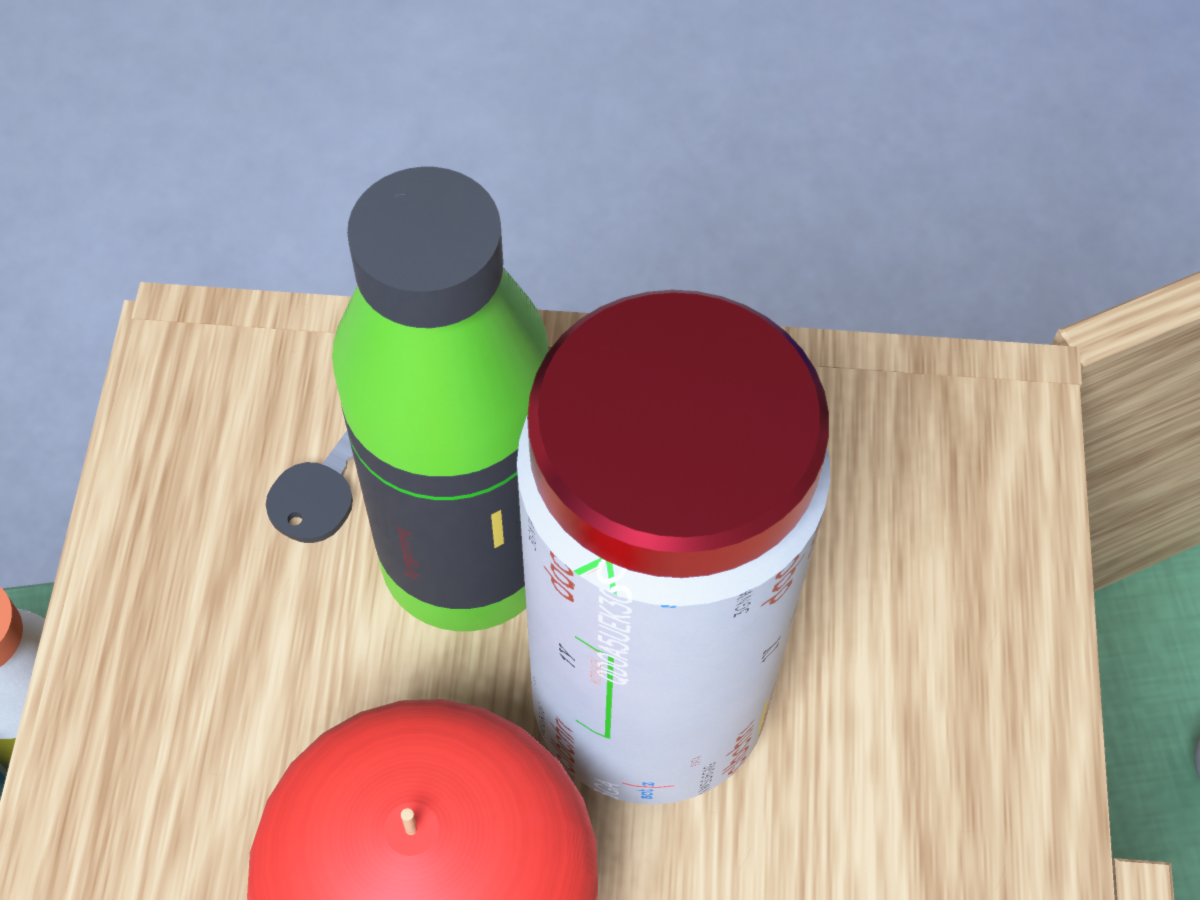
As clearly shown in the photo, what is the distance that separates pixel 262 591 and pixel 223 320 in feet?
0.287

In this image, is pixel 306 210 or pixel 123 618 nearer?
pixel 123 618

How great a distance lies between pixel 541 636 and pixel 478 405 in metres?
0.052

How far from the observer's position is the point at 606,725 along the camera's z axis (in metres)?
0.386

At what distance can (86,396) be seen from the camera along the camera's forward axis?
1.609m

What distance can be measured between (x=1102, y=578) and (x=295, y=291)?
3.618ft

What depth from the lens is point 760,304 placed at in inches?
65.58

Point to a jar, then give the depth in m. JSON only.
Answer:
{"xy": [666, 536], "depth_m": 0.305}

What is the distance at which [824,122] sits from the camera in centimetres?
177.3

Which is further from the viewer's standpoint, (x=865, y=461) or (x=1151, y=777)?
(x=1151, y=777)

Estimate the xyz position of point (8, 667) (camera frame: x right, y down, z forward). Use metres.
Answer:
(-0.196, 0.072, 0.573)

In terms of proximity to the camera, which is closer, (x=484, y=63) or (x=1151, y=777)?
(x=1151, y=777)

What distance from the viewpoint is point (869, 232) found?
1708 millimetres

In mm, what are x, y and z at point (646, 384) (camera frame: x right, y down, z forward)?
(9, -12, 320)

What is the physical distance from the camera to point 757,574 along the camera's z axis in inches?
12.68

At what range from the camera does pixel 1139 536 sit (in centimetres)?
67.7

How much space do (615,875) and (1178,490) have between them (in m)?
0.320

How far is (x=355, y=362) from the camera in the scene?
363 millimetres
